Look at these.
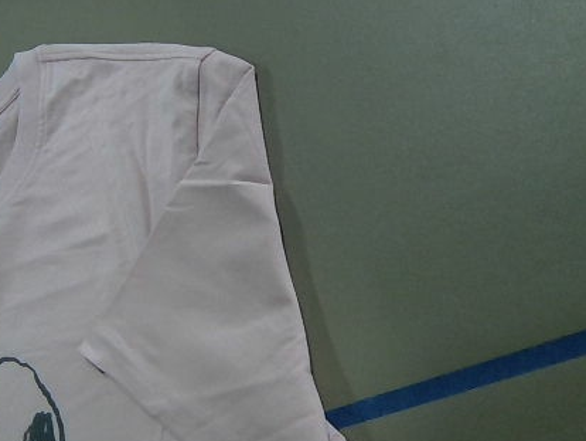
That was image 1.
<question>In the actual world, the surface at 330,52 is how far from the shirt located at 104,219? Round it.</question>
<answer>About 17 cm apart.</answer>
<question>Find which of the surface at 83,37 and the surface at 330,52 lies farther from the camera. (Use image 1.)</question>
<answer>The surface at 83,37 is further away.</answer>
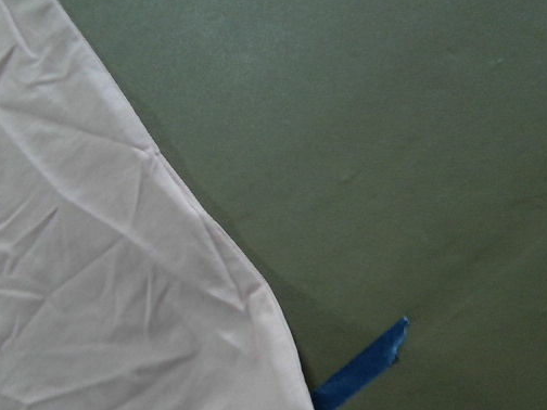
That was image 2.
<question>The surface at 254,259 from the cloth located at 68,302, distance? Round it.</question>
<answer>Somewhere around 8 cm.</answer>
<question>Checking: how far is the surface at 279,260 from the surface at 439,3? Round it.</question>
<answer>About 12 cm apart.</answer>
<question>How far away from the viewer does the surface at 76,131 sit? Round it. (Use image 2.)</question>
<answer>Roughly 21 cm.</answer>
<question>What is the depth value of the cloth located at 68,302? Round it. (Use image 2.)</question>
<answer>About 20 cm from the camera.</answer>
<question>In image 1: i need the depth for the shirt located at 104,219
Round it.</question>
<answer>Close to 40 cm.</answer>
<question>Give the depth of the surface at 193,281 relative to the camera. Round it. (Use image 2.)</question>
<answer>19 cm or so.</answer>
